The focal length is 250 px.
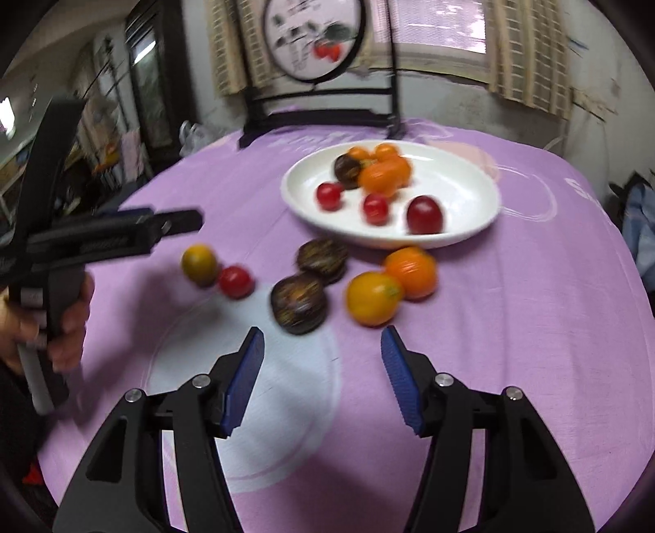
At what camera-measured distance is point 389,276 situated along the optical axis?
0.165m

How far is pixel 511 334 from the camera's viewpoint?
148 mm

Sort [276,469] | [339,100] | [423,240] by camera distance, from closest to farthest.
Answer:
1. [276,469]
2. [423,240]
3. [339,100]

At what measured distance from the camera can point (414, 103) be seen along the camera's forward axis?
84.9 centimetres

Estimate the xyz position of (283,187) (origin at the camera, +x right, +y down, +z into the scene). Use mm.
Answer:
(-45, -90, 269)

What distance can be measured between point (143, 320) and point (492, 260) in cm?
34.5

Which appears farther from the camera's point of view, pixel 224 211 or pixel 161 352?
pixel 224 211

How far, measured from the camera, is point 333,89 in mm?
417

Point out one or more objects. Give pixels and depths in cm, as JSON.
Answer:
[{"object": "plate", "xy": [462, 176], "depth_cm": 28.4}, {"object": "yellow-orange fruit", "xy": [373, 298], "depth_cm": 15.9}, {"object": "orange", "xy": [411, 267], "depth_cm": 17.5}]

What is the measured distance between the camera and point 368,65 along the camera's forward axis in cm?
80.3

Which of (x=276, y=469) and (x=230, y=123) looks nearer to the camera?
(x=276, y=469)

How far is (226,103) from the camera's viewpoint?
1201mm

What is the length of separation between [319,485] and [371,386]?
72mm

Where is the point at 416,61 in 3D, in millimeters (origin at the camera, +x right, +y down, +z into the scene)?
(376, -840, 716)

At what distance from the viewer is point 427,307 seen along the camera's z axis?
7.13 inches

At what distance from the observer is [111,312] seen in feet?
0.694

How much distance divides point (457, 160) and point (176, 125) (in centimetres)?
159.4

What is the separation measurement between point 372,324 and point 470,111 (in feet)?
3.488
